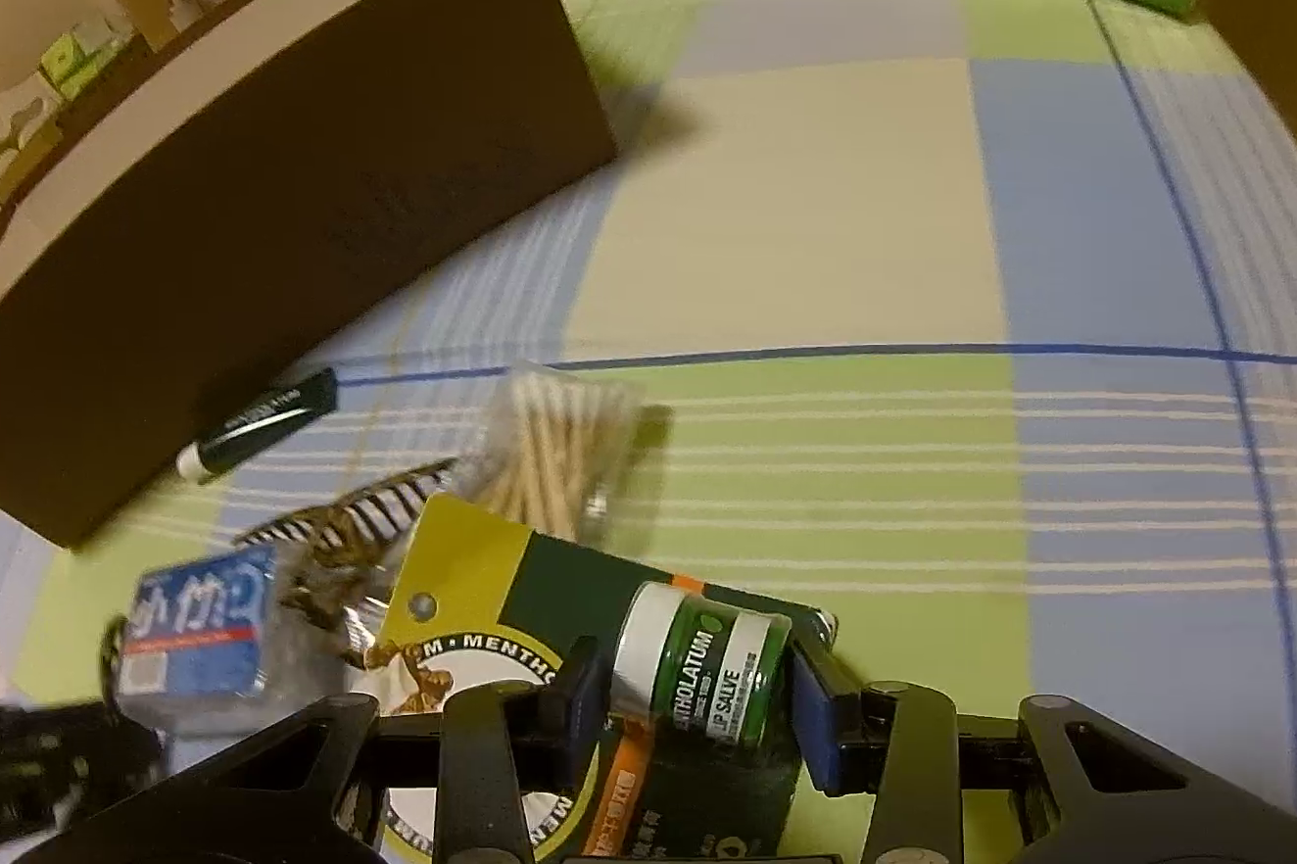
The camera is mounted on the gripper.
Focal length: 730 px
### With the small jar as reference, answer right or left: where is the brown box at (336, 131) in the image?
Left.

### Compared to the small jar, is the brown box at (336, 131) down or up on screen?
Up.

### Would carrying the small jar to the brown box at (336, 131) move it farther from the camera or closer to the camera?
Farther.

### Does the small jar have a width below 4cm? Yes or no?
Yes.

